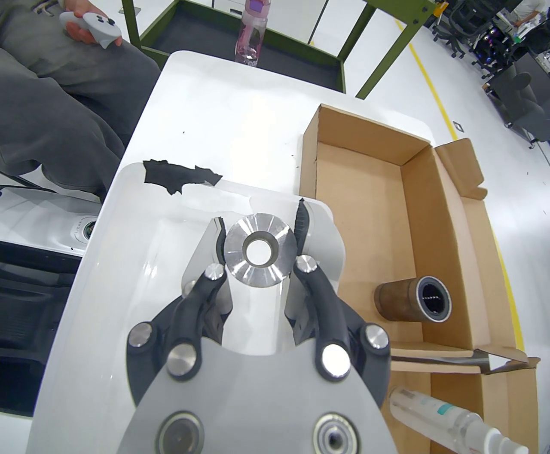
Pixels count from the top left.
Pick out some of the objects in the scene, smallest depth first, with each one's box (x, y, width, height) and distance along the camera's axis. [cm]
1. white plastic tray: [28, 163, 272, 291]; 24.0 cm
2. brown metal cylinder: [374, 276, 78, 46]; 24.1 cm
3. cardboard box: [300, 105, 238, 349]; 35.5 cm
4. pink water bottle: [235, 0, 36, 67]; 54.9 cm
5. green metal cart: [122, 0, 313, 99]; 68.8 cm

